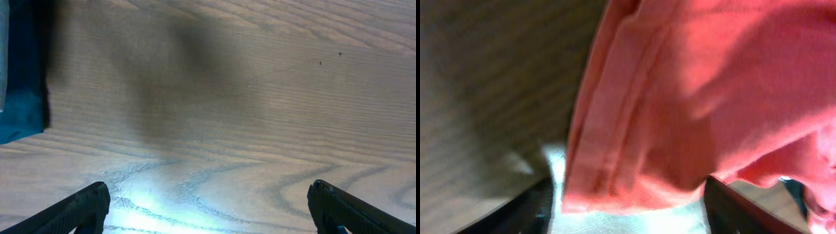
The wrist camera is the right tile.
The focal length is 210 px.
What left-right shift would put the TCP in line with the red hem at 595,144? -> left by 12 millimetres
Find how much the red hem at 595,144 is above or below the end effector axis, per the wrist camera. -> up by 24 millimetres
